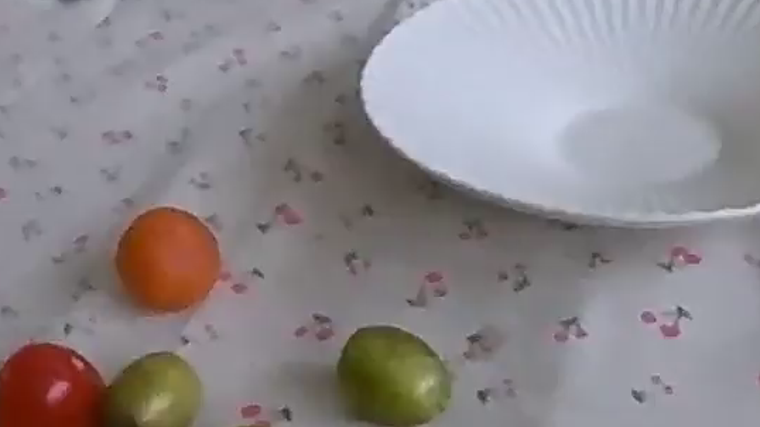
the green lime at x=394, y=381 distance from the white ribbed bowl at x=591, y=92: 0.200 m.
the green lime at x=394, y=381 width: 0.034 m.
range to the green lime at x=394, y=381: 0.305 m.
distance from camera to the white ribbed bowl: 0.455 m.
